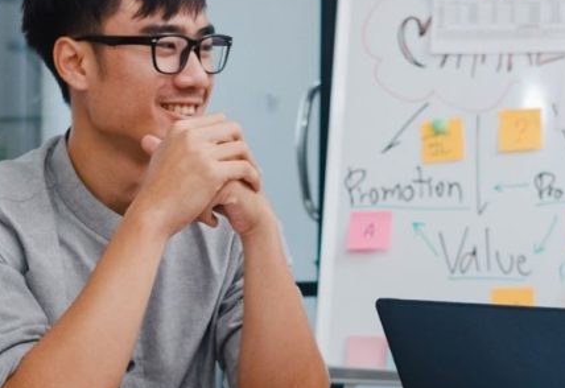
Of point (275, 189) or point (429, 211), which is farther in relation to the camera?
point (275, 189)

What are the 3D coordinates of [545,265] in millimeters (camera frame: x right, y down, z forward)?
(592, 162, 2987)

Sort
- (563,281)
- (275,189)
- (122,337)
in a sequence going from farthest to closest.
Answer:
(275,189) > (563,281) > (122,337)

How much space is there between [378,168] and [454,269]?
294 mm

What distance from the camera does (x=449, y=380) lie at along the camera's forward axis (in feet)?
4.63

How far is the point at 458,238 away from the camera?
9.92 feet

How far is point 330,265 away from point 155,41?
125cm

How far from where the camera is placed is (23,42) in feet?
11.3

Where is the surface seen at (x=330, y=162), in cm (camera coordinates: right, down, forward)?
(11, -7, 309)

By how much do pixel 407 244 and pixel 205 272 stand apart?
1.21m

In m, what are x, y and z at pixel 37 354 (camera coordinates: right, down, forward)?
(-0.29, 0.19, 1.60)

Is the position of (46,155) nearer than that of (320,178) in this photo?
Yes

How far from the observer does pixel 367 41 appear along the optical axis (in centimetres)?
314

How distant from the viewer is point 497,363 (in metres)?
1.34

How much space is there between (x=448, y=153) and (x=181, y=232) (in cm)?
126

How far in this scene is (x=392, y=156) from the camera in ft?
10.1

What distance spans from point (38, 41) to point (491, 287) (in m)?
1.36

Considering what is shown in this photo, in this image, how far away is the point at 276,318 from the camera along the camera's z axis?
182cm

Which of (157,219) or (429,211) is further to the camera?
(429,211)

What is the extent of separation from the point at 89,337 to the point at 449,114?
5.35 feet

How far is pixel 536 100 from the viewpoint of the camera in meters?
3.05

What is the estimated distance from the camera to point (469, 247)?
302cm

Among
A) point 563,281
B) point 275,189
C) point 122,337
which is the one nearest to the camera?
point 122,337
